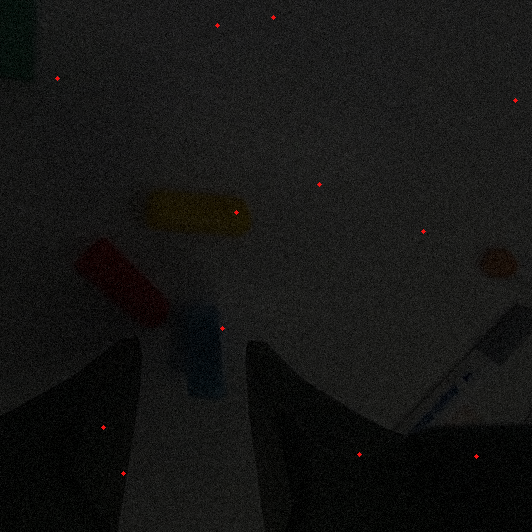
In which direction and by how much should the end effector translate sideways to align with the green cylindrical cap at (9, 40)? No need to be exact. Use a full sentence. To line the gripper up with the green cylindrical cap at (9, 40), it needs to move 4 cm to the left.
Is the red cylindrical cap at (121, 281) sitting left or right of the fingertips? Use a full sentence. To grasp the red cylindrical cap at (121, 281), the jaws have to slide left.
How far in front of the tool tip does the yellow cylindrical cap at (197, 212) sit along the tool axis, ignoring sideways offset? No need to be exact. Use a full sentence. Looking down the gripper's axis, the fingertips are behind the yellow cylindrical cap at (197, 212) by 3 cm.
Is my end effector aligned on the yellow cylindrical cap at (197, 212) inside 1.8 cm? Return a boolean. false
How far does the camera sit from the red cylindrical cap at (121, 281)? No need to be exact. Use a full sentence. Measured from the camera, the red cylindrical cap at (121, 281) is 14 cm away.
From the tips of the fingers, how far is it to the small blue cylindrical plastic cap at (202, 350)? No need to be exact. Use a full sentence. Measured at the fingertips, my distance to the small blue cylindrical plastic cap at (202, 350) is 1 cm.
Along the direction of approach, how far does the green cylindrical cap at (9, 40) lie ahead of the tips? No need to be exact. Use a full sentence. The approach-axis offset between the TCP and the green cylindrical cap at (9, 40) is 3 cm.
